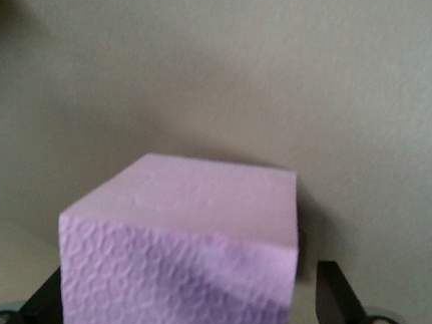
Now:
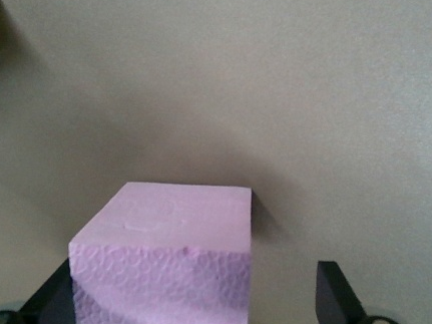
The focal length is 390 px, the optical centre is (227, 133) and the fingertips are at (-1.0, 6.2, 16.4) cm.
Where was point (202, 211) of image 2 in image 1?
[235, 192]
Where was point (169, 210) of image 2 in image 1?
[193, 187]
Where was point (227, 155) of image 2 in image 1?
[266, 133]
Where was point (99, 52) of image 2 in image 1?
[109, 11]
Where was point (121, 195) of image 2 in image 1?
[137, 167]
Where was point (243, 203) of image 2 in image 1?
[286, 186]
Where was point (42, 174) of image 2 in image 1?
[49, 161]
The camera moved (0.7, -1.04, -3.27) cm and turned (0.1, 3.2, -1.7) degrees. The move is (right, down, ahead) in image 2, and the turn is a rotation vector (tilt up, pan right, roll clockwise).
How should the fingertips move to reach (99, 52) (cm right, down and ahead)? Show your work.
Match in image 1: (109, 11)
Lens distortion: small
Corrected for the turn = (109, 11) rotated by (-0.1, -3.2, 1.7) degrees = (89, 6)
Shift in y = 6 − 52 = -46 px
Pixels from centre = 6 − 133 = -127 px
Depth = (focal length × move down − pixels from centre × move ahead) ÷ shift = (390 × (-1.04) − (-127) × (-3.27)) ÷ (-46) = (-405.6 − 415.29) ÷ (-46) = -820.89 ÷ (-46) = 17.8 cm
Right of the camera = (x − centre x) × depth ÷ focal length = (99 − 227) × 17.8 ÷ 390 = -5.8 cm
Down from the camera = (y − centre y) × depth ÷ focal length = (52 − 133) × 17.8 ÷ 390 = -3.7 cm
From the fingertips = (right, down, depth) − fingertips = (-5.8, -3.7, 17.8) − (-1.0, 6.2, 16.4) = (-4.8, -9.9, 1.4) cm
Between the fingers? no
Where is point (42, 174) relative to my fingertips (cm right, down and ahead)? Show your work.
Match in image 1: (49, 161)
Lens distortion: small
Corrected for the turn = (49, 161) rotated by (-0.1, -3.2, 1.7) degrees = (21, 157)
Shift in x = 21 − 42 = -21 px
Pixels from centre = 21 − 227 = -206 px
Depth = (focal length × move right − pixels from centre × move ahead) ÷ shift = (390 × 0.7 − (-206) × (-3.27)) ÷ (-21) = (273 − 673.62) ÷ (-21) = -400.62 ÷ (-21) = 19.1 cm
Right of the camera = (x − centre x) × depth ÷ focal length = (42 − 227) × 19.1 ÷ 390 = -9.1 cm
Down from the camera = (y − centre y) × depth ÷ focal length = (174 − 133) × 19.1 ÷ 390 = 2.0 cm
From the fingertips = (right, down, depth) − fingertips = (-9.1, 2.0, 19.1) − (-1.0, 6.2, 16.4) = (-8.1, -4.2, 2.7) cm
Between the fingers? no
